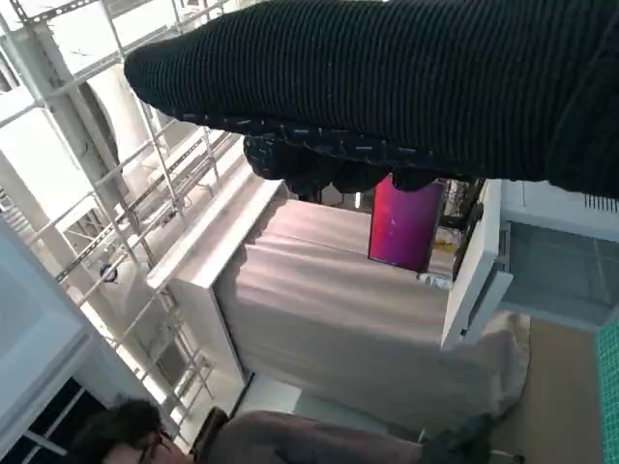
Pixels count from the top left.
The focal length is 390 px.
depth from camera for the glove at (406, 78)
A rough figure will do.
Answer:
approx. 63 mm
